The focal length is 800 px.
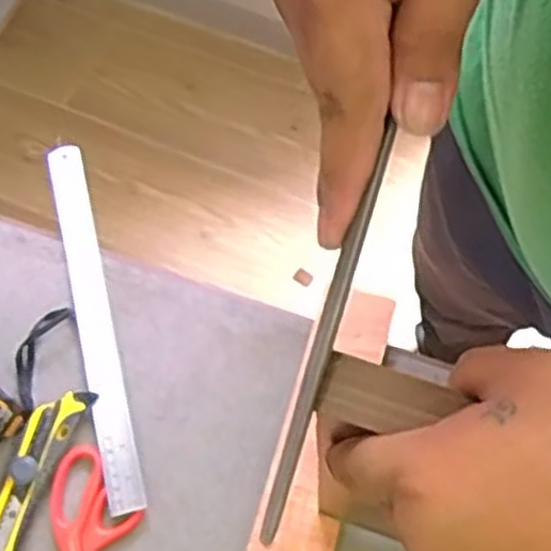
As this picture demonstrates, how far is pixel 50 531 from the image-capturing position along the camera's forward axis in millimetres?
601

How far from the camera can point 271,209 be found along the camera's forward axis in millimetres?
1316

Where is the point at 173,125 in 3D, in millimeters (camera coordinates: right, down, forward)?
(-176, -258, 1371)

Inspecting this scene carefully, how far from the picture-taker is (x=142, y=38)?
1437 millimetres

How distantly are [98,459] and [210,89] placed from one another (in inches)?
35.68

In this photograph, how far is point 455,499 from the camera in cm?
23.4

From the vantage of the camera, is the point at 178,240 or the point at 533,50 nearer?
the point at 533,50

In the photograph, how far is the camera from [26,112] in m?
1.360

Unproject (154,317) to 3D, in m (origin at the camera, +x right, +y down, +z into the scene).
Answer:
(-0.099, 0.034, 0.659)

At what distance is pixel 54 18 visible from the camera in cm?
142.3

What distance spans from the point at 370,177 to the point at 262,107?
1138mm

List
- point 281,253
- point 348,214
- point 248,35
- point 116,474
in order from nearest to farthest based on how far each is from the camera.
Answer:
point 348,214
point 116,474
point 281,253
point 248,35

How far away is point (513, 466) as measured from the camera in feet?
0.748

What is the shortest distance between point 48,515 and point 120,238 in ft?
2.401

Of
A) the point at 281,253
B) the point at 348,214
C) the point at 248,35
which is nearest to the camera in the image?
the point at 348,214

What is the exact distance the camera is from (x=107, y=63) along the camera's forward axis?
1416mm

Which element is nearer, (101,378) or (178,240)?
(101,378)

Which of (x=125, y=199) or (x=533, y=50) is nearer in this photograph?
(x=533, y=50)

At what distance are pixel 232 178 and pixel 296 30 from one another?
1.088 metres

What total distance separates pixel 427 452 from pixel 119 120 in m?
1.204

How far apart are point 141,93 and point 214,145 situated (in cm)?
16.8

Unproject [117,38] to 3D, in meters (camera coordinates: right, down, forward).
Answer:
(-0.286, -0.429, 1.439)

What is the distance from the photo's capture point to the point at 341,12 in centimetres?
23.6
